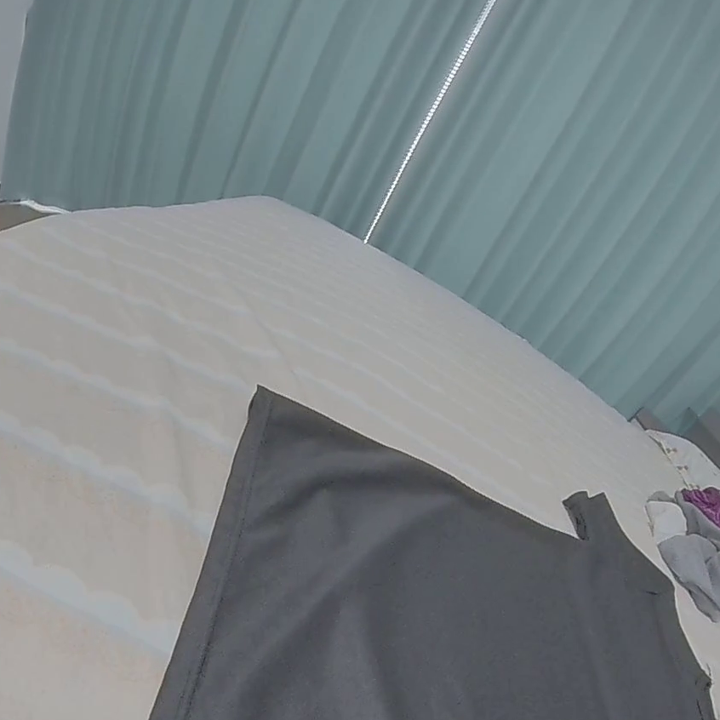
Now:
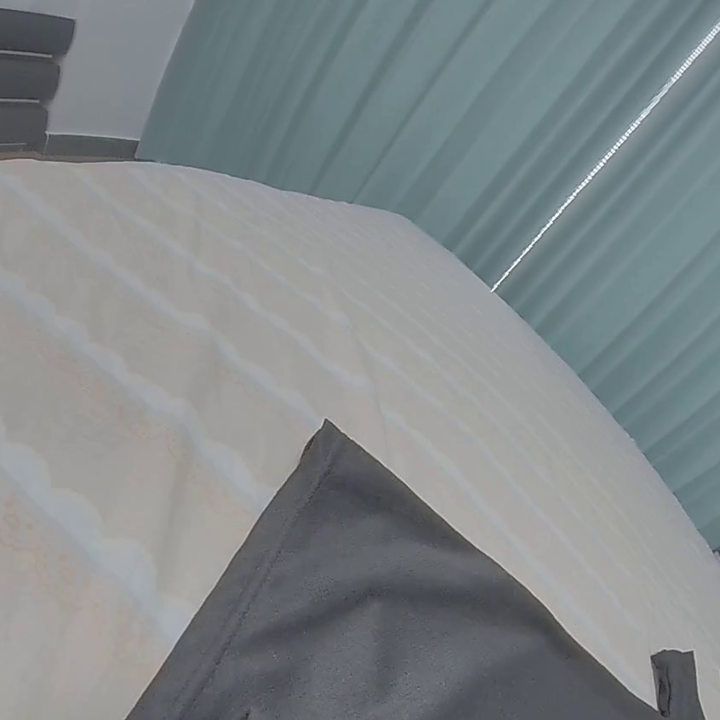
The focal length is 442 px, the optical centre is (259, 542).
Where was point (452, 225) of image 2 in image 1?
[316, 192]
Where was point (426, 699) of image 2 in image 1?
[376, 539]
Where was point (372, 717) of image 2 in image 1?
[343, 554]
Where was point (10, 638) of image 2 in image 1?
[116, 551]
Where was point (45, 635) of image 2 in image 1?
[136, 544]
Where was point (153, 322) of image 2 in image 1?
[117, 349]
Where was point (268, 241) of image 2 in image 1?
[169, 261]
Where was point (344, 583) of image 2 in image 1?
[300, 482]
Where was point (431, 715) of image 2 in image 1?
[382, 548]
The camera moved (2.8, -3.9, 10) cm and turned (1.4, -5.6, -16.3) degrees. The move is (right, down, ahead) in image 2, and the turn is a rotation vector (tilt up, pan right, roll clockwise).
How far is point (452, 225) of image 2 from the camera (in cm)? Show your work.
In image 1: (316, 192)
Lens distortion: too large to triangulate
Estimated depth ~ 119.5 cm
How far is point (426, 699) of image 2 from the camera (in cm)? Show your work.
In image 1: (376, 539)
Lens distortion: too large to triangulate
Estimated depth ~ 18.4 cm
